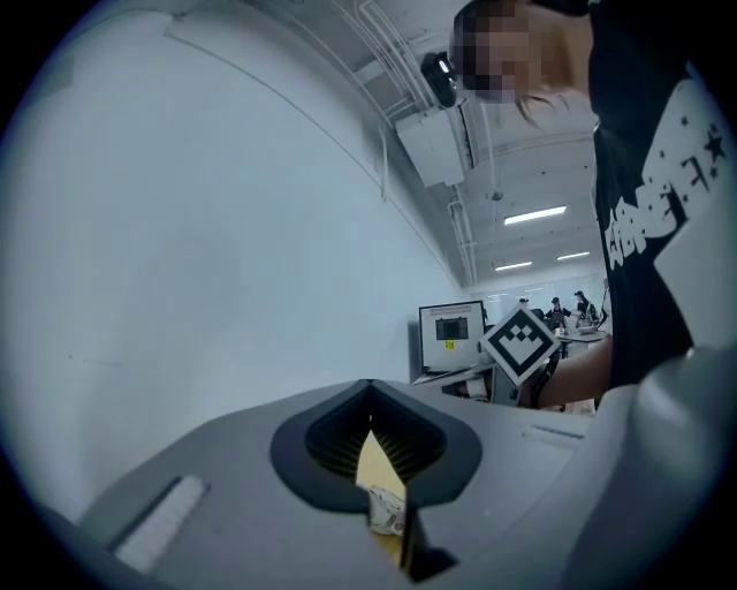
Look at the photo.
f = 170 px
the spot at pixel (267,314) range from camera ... 45 centimeters
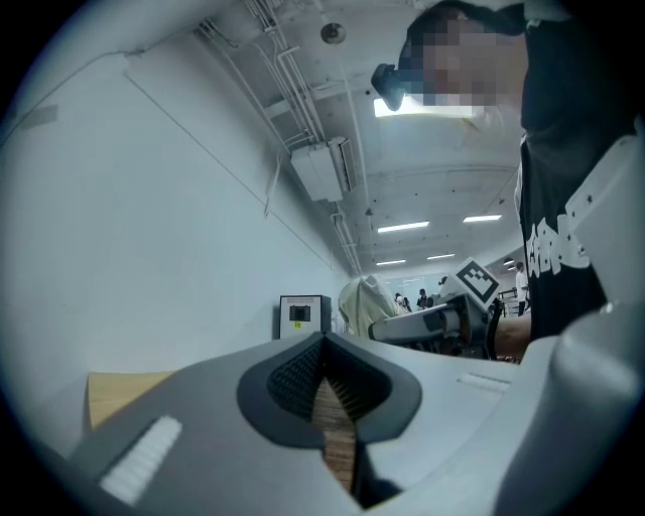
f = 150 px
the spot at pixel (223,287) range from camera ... 92 centimeters
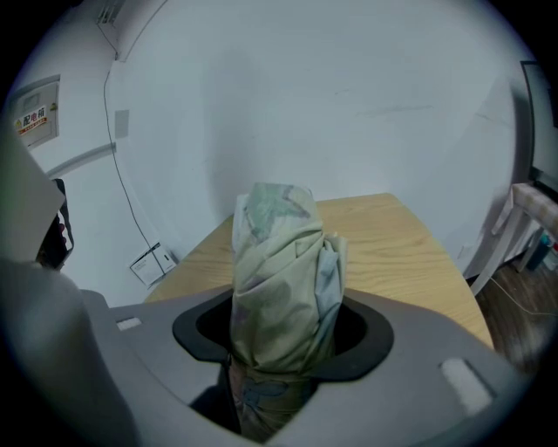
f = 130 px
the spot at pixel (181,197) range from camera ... 60 centimeters
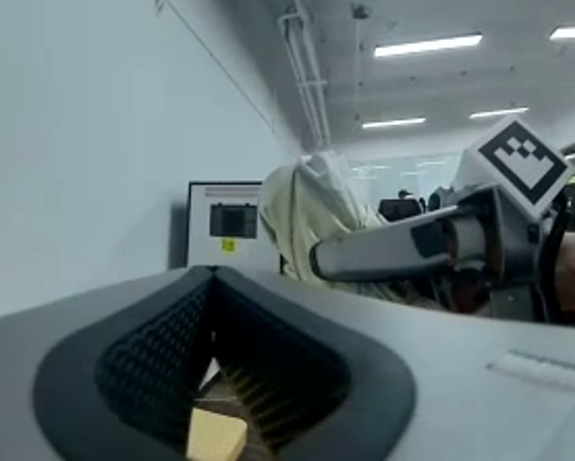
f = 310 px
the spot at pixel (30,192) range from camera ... 64 centimeters
